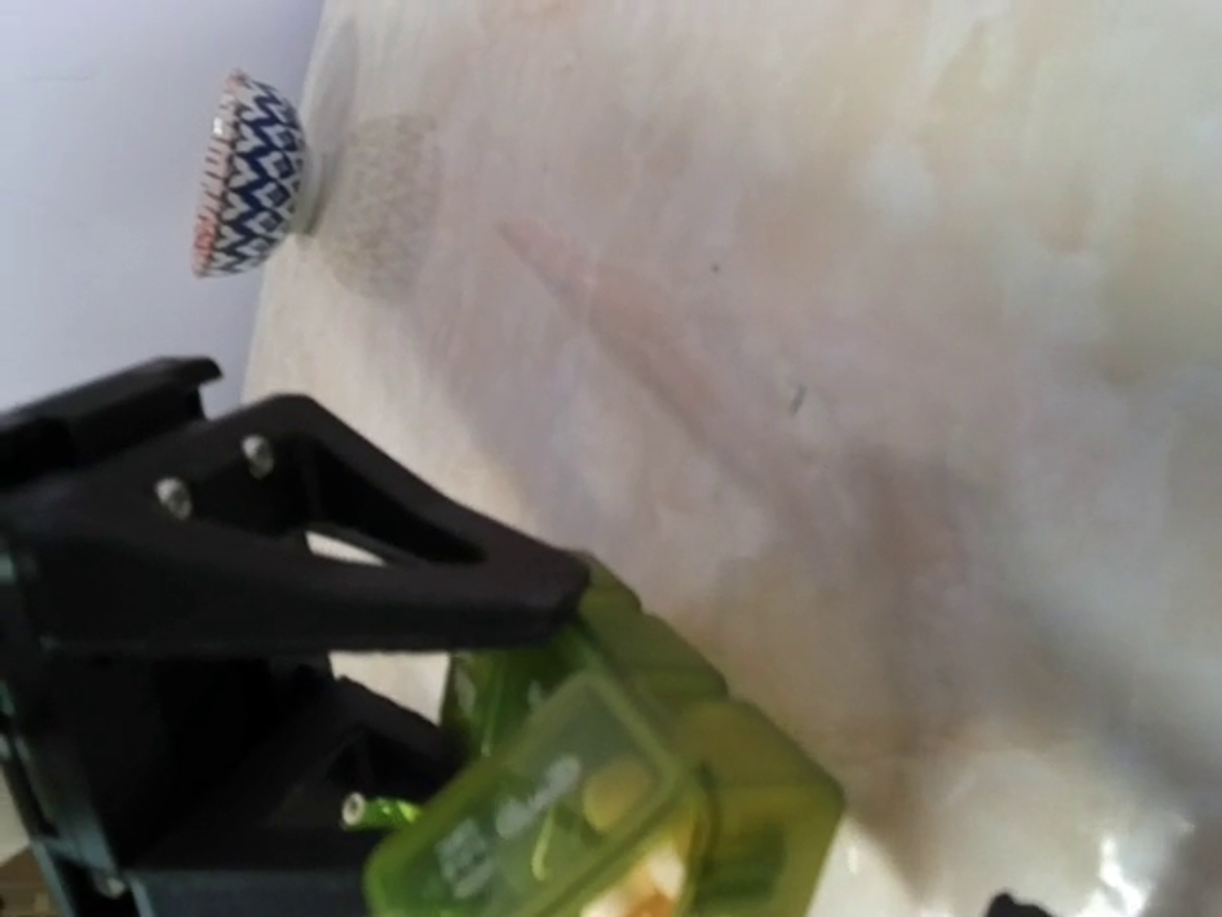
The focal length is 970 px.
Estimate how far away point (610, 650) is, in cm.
12.5
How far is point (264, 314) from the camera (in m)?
0.628
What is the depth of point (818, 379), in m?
0.152
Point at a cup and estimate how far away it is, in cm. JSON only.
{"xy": [249, 172], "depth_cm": 45.8}
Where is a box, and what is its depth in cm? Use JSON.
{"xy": [764, 784], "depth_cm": 10.3}
